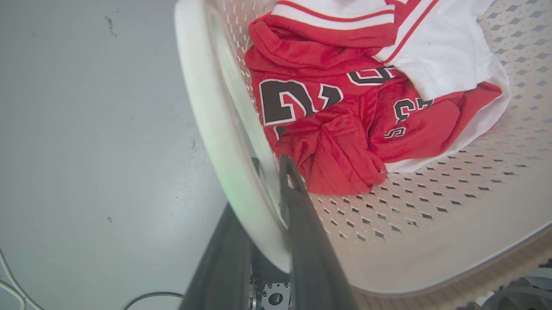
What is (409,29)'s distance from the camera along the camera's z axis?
212 mm

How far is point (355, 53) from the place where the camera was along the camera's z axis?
0.698ft

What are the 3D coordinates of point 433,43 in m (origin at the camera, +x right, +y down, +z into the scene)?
(0.167, -0.111, 0.217)

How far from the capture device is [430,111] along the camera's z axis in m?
0.206

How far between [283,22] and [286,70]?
4.5cm

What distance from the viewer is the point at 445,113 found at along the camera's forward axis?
0.676 feet

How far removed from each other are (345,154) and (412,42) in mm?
137

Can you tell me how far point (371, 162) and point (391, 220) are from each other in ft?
0.195

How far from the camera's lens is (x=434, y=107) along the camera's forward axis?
206 millimetres

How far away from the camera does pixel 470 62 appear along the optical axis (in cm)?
21.6

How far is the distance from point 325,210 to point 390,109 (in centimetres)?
12.0

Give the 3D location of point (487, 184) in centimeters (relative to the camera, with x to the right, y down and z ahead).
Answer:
(18.5, 3.2, 17.7)

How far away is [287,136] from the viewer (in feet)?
0.752

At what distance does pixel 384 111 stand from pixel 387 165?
5.8 cm

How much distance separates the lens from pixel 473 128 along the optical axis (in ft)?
0.722

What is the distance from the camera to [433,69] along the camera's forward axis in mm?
209

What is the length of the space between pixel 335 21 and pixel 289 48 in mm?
52

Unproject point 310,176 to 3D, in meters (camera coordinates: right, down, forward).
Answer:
(0.037, 0.030, 0.226)
